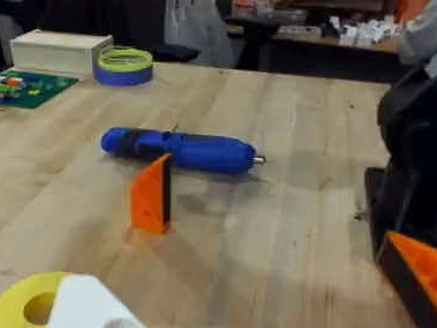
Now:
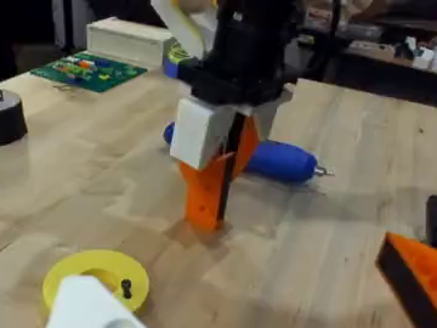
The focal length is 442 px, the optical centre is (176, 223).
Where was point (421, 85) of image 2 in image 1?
[348, 62]
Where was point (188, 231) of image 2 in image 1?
[136, 239]
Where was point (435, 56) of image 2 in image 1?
[358, 32]
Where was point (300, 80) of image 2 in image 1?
[231, 72]
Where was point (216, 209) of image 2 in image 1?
[161, 213]
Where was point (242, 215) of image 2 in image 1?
[188, 215]
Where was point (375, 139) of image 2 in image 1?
[309, 120]
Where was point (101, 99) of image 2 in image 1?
[33, 115]
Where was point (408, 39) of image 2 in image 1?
[332, 19]
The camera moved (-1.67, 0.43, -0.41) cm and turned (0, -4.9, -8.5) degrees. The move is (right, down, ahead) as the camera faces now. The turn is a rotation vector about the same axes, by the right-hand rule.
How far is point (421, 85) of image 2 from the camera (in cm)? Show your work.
Same point in image 1: (348, 62)
Lens distortion: small
Corrected for the turn = (348, 62) rotated by (0, 4.9, 8.5) degrees = (416, 87)
Parallax in x = 416 - 421 = -5 px, too small to triangulate
Depth ~ 168.8 cm
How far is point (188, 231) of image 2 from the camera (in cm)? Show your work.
Same point in image 1: (136, 239)
Lens distortion: small
Corrected for the turn = (136, 239) rotated by (0, 4.9, 8.5) degrees = (172, 236)
Parallax in x = 172 - 188 = -16 px
Pixels from centre = 172 - 176 = -4 px
Depth = (focal length * move right - pixels from centre * move ahead) / parallax = (442 * (-1.67) - (-4) * (-0.41)) / (-16) = (-738.14 - 1.64) / (-16) = -739.78 / (-16) = 46.2 cm
